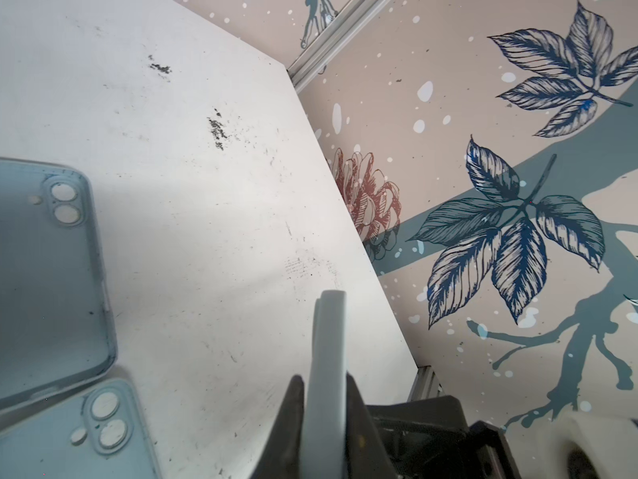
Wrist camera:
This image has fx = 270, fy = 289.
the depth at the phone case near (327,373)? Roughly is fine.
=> ~0.08 meters
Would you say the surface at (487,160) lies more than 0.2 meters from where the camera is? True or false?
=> true
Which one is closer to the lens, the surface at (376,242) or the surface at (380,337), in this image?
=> the surface at (380,337)
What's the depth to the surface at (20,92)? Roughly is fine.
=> ~0.21 meters
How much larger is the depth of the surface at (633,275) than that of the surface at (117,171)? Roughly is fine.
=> ~0.16 meters
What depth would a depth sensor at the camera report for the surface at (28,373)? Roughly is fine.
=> ~0.16 meters
